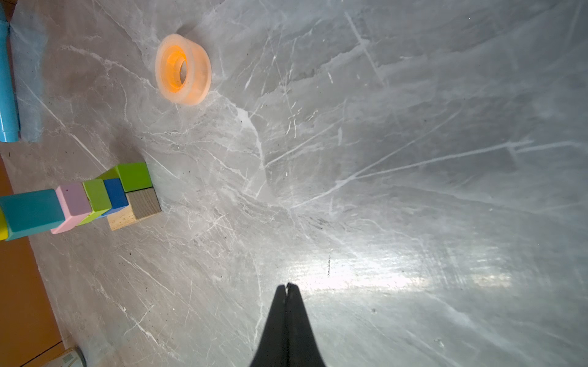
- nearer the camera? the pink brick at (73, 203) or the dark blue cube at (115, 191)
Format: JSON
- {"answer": "pink brick"}
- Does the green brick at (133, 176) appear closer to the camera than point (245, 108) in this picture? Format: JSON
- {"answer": false}
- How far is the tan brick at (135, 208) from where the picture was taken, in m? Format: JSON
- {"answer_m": 0.224}
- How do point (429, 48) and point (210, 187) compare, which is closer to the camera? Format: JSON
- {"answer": "point (429, 48)"}
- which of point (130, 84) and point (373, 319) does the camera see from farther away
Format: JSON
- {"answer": "point (130, 84)"}
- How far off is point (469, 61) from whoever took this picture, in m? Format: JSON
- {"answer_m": 0.108}
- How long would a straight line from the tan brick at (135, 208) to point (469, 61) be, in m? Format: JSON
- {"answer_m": 0.299}
